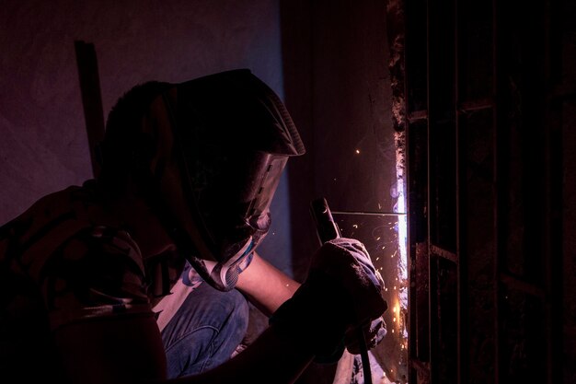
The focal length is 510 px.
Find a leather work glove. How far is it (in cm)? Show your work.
Location: (333, 299)
Opposite edges: (305, 342), (365, 249)
Span in the image = sqrt((365 - 305)**2 + (342 - 249)**2) = 111 px
Actual span ~ 15.6 cm
Depth = focal length * actual span / span in the image = 510 * 15.6 / 111 = 71.7 cm
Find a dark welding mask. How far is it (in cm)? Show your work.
Location: (219, 167)
Opposite edges: (215, 286), (223, 73)
Span in the image = sqrt((223 - 215)**2 + (286 - 73)**2) = 213 px
Actual span ~ 31.7 cm
Depth = focal length * actual span / span in the image = 510 * 31.7 / 213 = 75.9 cm
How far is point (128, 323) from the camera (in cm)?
67.4
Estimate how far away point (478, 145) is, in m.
0.78
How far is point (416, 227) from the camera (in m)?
0.84
